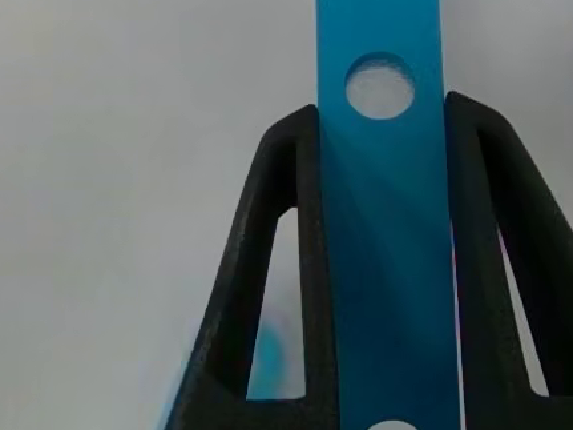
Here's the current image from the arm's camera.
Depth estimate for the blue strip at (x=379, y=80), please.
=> 149 millimetres
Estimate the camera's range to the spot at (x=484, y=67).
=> 205 millimetres
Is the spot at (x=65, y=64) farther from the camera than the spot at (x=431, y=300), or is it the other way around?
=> the spot at (x=65, y=64)
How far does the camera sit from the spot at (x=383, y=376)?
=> 138 millimetres
